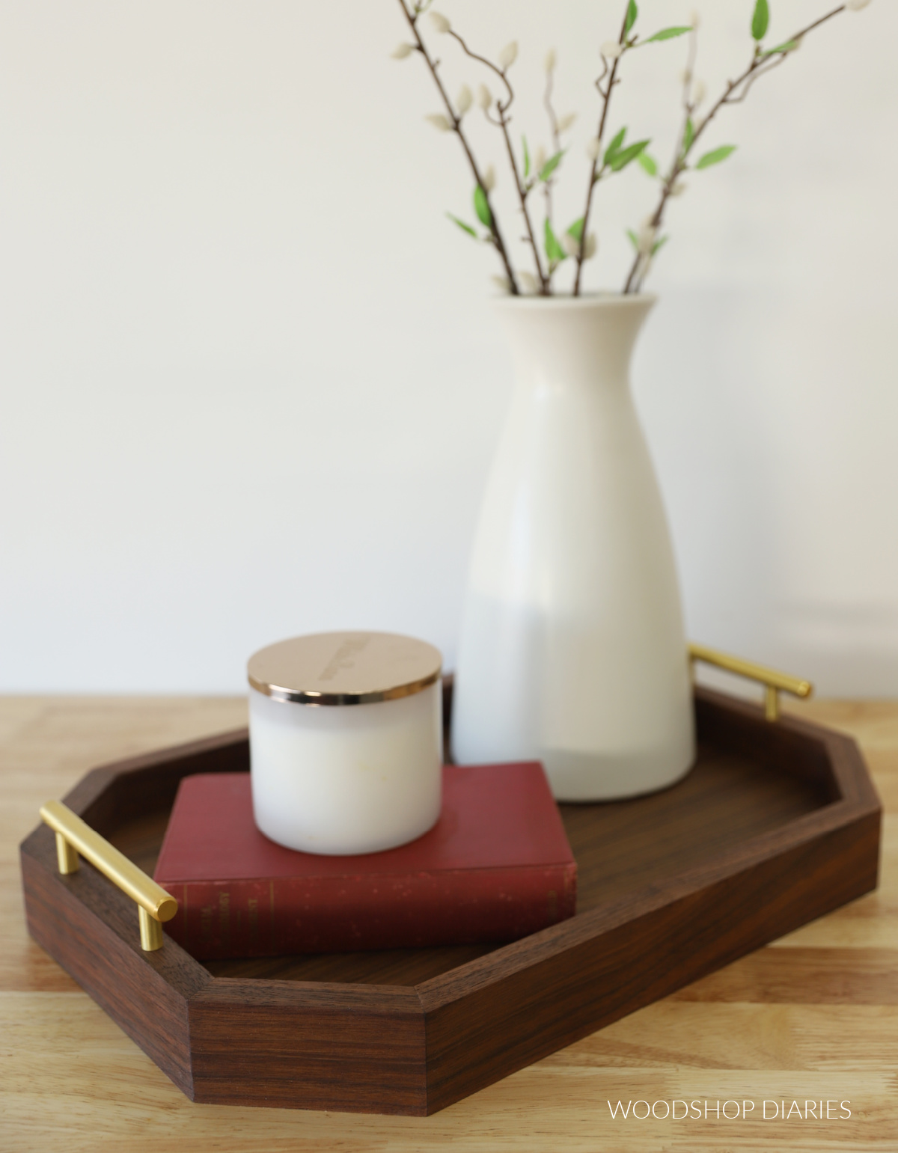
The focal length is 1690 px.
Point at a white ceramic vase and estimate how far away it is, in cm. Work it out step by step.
Pixel: (573, 572)
Opposite edges: (566, 298), (580, 800)
Apparent size = sqrt((580 - 566)**2 + (800 - 298)**2) = 502 px
Actual size ~ 29.4 cm
Depth = focal length * actual size / apparent size = 1690 * 29.4 / 502 = 99.0 cm
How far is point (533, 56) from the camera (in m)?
1.136
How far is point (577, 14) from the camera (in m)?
1.131
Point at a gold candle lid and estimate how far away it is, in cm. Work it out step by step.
Pixel: (343, 668)
Opposite edges: (247, 673), (441, 663)
Apparent size = sqrt((441 - 247)**2 + (673 - 663)**2) = 194 px
Actual size ~ 10.1 cm
Depth = focal length * actual size / apparent size = 1690 * 10.1 / 194 = 88.0 cm
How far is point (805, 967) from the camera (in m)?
0.879
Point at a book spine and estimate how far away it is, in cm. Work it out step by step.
Pixel: (368, 912)
Opposite edges: (168, 926), (575, 898)
Apparent size = sqrt((575 - 168)**2 + (926 - 898)**2) = 408 px
Actual size ~ 20.6 cm
Depth = focal length * actual size / apparent size = 1690 * 20.6 / 408 = 85.3 cm
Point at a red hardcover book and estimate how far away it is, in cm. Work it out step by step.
Pixel: (368, 894)
Opposite edges: (160, 884), (572, 859)
Apparent size = sqrt((572 - 160)**2 + (884 - 859)**2) = 413 px
Actual size ~ 20.8 cm
Depth = focal length * actual size / apparent size = 1690 * 20.8 / 413 = 85.1 cm
